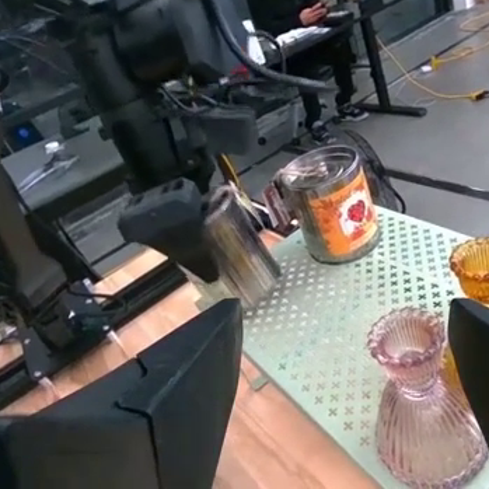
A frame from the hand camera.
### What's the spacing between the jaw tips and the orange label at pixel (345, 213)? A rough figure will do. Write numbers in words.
thirty-one centimetres

